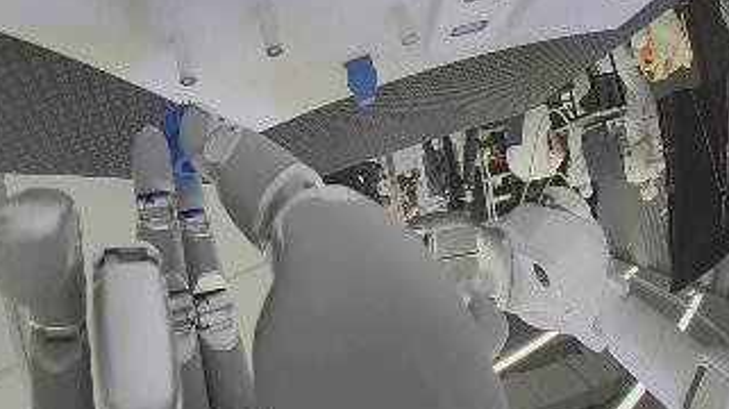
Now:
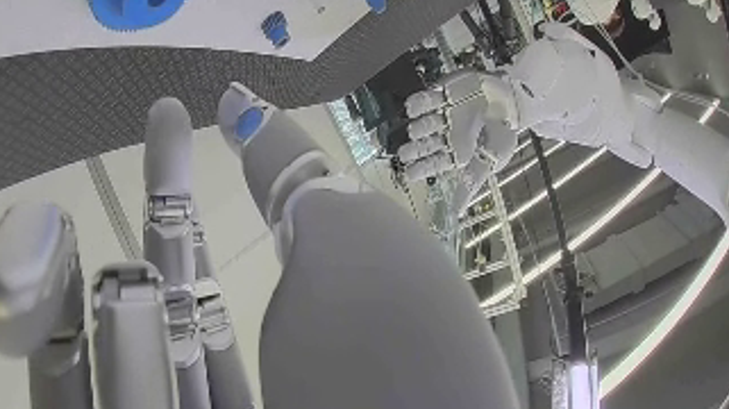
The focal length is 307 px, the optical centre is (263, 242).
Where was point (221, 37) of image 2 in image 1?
[68, 34]
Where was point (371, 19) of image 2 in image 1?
[341, 111]
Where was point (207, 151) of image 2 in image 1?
[115, 194]
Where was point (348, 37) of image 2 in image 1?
[302, 124]
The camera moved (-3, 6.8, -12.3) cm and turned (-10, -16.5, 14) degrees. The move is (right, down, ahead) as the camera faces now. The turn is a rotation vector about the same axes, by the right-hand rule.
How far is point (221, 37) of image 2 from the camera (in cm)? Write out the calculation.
Same point in image 1: (68, 34)
Lens distortion: too large to triangulate
Estimated depth ≈ 22.8 cm
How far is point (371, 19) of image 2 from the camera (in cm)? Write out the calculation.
Same point in image 1: (341, 111)
Lens distortion: too large to triangulate
Estimated depth ≈ 35.3 cm
